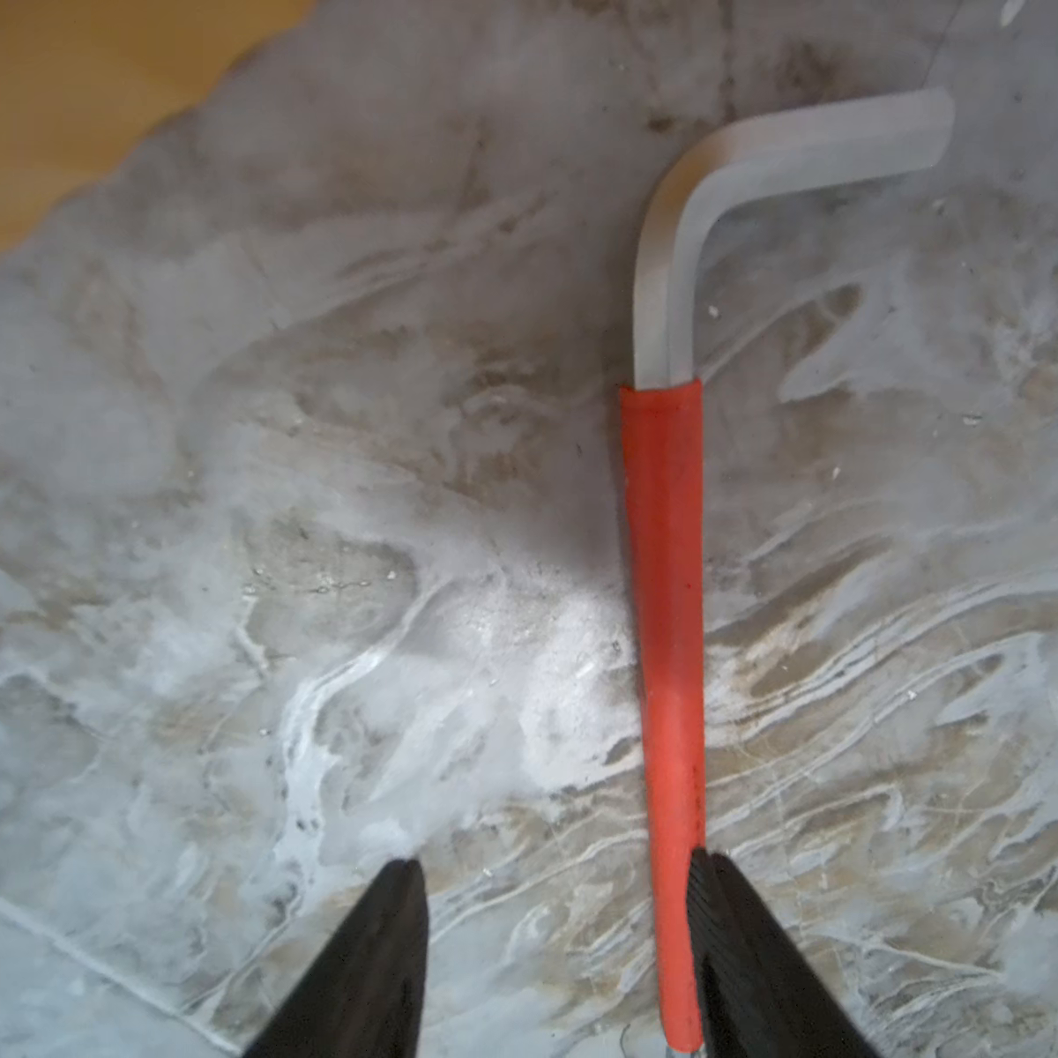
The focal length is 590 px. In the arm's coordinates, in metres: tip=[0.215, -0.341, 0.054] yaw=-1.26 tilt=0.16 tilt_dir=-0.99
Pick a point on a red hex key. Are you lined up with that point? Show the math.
Red hex key: pixel (669, 597)
Going straight down, the gripper lands at: (533, 708)
Gap right in the image ≈ 0.025 m
Gap up in the image ≈ 0.030 m
Image right, in the arm's axes = (cos(yaw), sin(yaw)) = (cos(-1.26), sin(-1.26)) = (0.306, -0.952)
Image up, in the arm's axes = (-sin(yaw), cos(yaw)) = (0.952, 0.306)
Move = gap right × image right + gap up × image up = 0.025 × (0.306, -0.952) + 0.030 × (0.952, 0.306) = (0.036, -0.015) m
New position = tip + move = (0.215, -0.341) + (0.036, -0.015) = (0.251, -0.356) m
Length of the move = √(0.036² + (-0.015)²) = 0.039 m
Lined up (within 0.02 m)? 0.039 ≥ 0.02, so no
